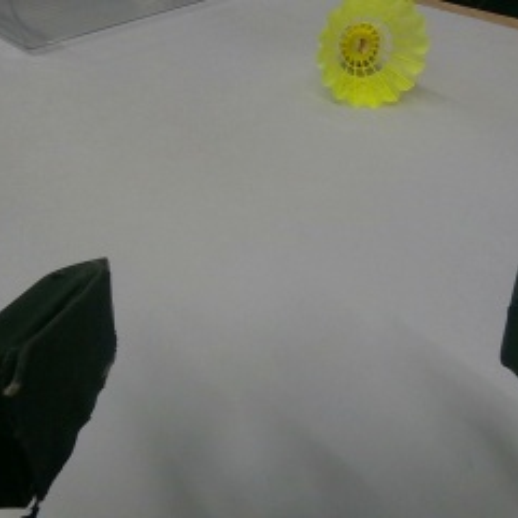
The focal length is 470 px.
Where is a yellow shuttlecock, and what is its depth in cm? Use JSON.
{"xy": [374, 42], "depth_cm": 28.1}
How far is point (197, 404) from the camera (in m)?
0.146
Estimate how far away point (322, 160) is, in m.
0.245
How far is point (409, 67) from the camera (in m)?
0.279
